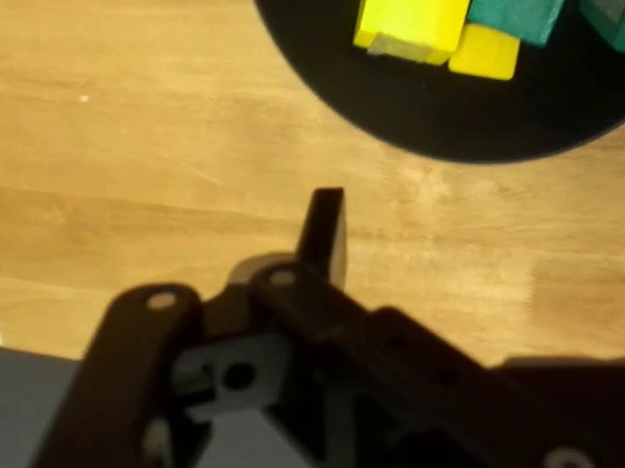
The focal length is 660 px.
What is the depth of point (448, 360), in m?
0.087
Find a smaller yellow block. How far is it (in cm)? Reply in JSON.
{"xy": [485, 57], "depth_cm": 27.8}
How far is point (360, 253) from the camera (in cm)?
38.4
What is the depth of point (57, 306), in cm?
46.8
